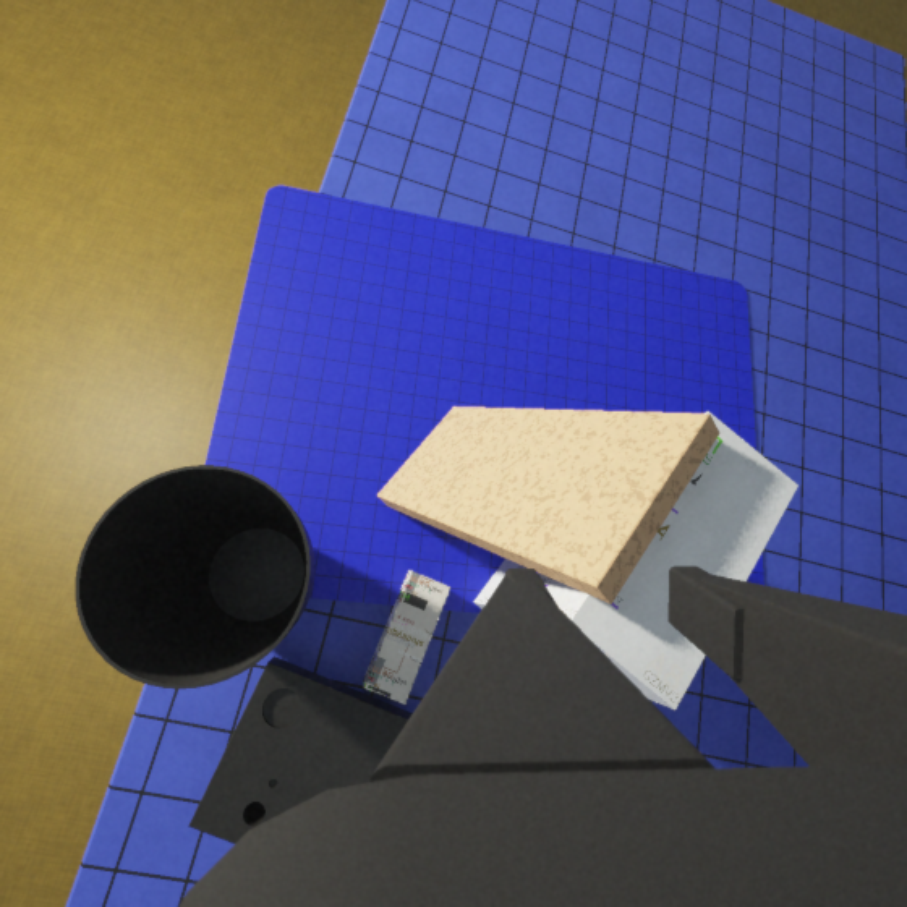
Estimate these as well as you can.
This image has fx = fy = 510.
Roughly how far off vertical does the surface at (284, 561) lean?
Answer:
~90 degrees
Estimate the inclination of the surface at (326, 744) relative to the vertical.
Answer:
~90 degrees
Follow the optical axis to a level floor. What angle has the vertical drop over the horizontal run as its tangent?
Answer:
~73 degrees
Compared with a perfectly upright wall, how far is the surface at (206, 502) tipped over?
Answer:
~5 degrees
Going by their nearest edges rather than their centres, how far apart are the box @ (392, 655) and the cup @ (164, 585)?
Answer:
~2 inches
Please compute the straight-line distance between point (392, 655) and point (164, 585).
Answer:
~5 inches
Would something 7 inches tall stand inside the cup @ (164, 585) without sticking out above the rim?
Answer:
Nope
